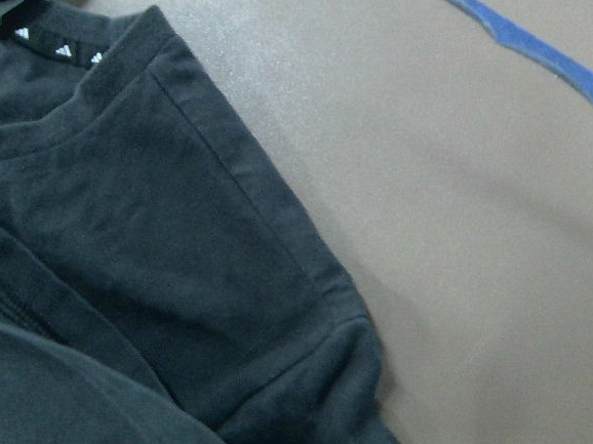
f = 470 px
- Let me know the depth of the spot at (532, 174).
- 0.160m
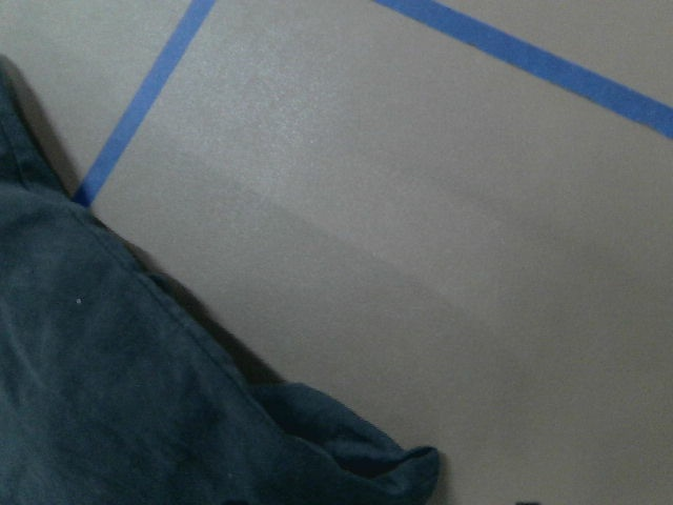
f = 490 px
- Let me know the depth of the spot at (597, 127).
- 0.168m
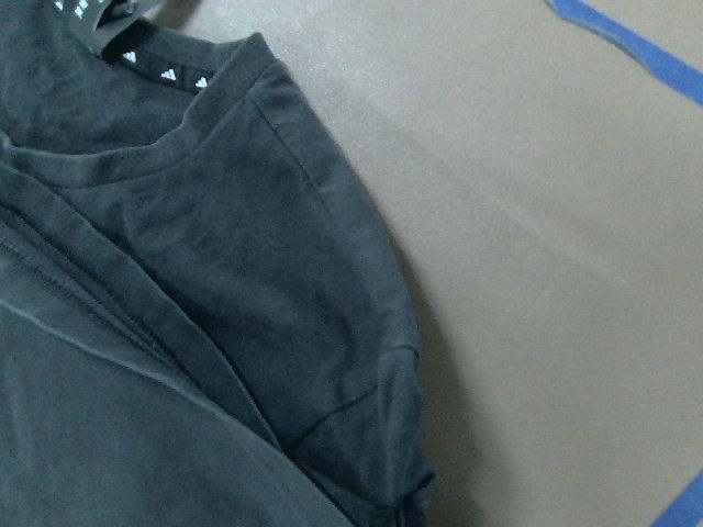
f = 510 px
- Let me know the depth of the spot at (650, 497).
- 0.175m
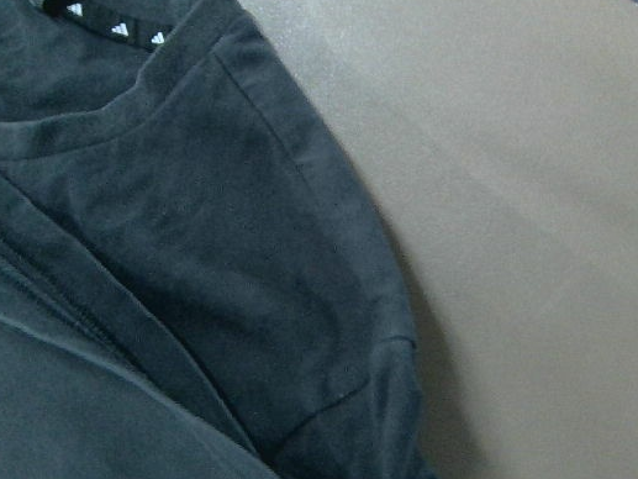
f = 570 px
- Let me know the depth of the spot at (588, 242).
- 0.180m
